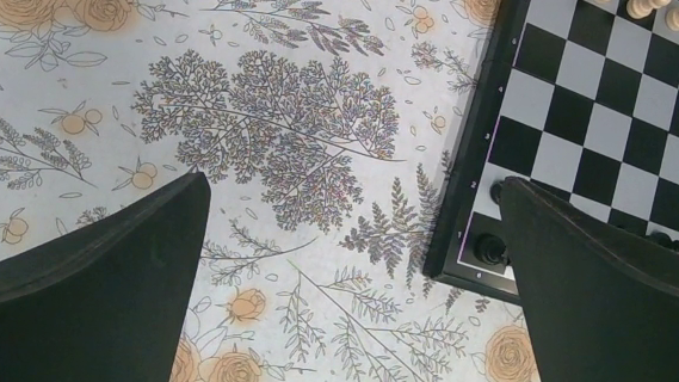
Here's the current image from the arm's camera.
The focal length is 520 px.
How far do the arm's fingertips sit from the board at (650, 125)? (Unit: cm) 28.5 centimeters
